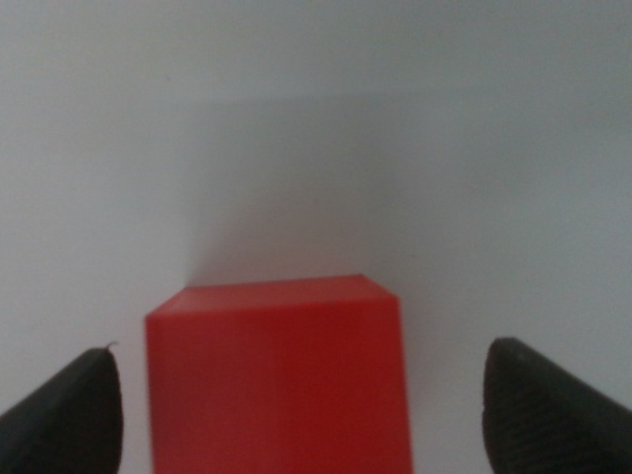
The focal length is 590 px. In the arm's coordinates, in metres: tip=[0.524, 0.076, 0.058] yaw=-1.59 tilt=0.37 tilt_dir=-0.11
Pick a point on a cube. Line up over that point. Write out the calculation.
Cube: at (274, 382)
Going straight down, the gripper lands at: (304, 379)
Gap right in the image ≈ -0.006 m
Gap up in the image ≈ 0.000 m
Image right, in the arm's axes = (cos(yaw), sin(yaw)) = (cos(-1.59), sin(-1.59)) = (-0.019, -1.000)
Image up, in the arm's axes = (-sin(yaw), cos(yaw)) = (1.000, -0.019)
Move = gap right × image right + gap up × image up = -0.006 × (-0.019, -1.000) + 0.000 × (1.000, -0.019) = (0.000, 0.006) m
Goal = tip + move = (0.524, 0.076) + (0.000, 0.006) = (0.524, 0.082) m
Length of the move = √(0.000² + 0.006²) = 0.006 m
Lined up before moving (within 0.02 m)? 0.006 < 0.02, so yes
